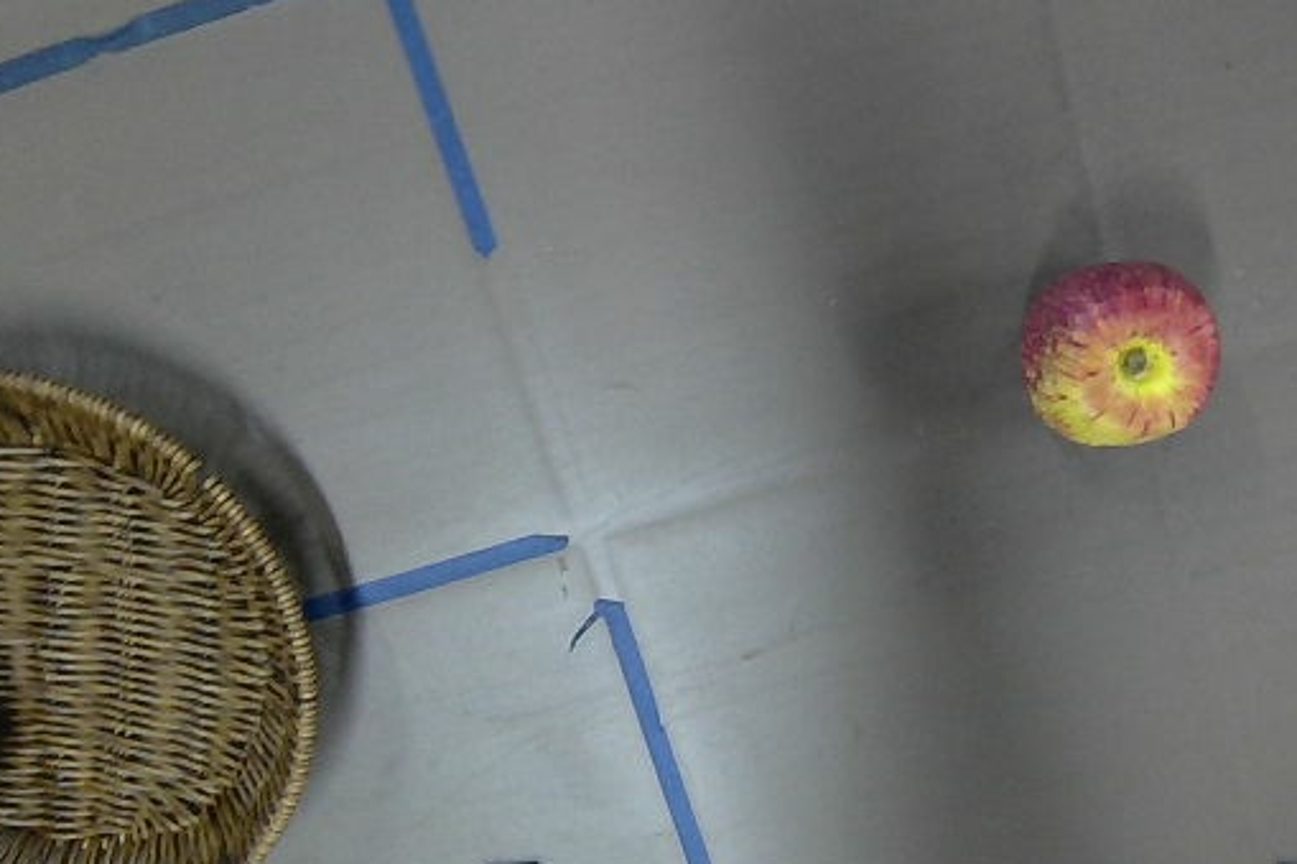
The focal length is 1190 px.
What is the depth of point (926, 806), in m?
0.531
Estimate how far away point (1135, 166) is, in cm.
46.3
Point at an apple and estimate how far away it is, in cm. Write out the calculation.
Pixel: (1119, 342)
Edge pixels: (1023, 354), (1219, 354)
Apparent size = 1219 - 1023 = 196 px
Real size ~ 6.9 cm
Distance from the camera = focal length * real size / apparent size = 1190 * 6.9 / 196 = 41.9 cm
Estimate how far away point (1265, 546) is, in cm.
50.1
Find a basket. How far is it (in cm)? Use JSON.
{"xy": [133, 630], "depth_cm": 50.5}
